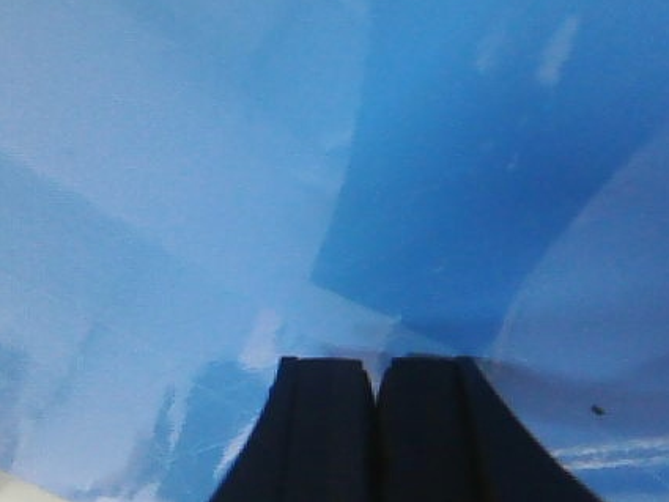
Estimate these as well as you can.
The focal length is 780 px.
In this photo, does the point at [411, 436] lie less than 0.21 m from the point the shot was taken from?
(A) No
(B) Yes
(B) Yes
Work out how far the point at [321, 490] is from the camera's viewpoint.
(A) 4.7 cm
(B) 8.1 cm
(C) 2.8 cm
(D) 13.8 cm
(B) 8.1 cm
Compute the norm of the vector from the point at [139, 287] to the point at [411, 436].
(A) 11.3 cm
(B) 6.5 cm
(B) 6.5 cm
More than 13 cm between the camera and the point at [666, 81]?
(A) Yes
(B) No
(B) No
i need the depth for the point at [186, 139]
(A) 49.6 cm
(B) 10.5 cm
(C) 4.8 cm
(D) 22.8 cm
(B) 10.5 cm
